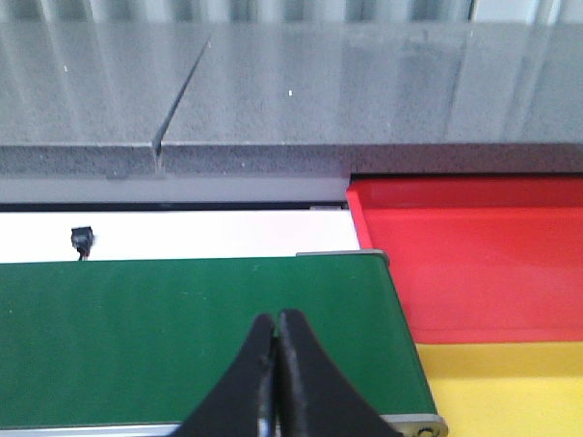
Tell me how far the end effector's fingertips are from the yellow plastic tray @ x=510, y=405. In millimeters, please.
320 mm
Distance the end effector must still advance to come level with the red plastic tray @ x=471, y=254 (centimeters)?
36.7 cm
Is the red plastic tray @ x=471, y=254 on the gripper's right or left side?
right
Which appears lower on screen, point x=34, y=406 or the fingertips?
point x=34, y=406
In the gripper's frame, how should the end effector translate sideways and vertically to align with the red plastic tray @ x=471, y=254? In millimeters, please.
right by 203 mm, down by 142 mm
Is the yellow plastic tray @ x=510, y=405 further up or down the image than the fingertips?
down
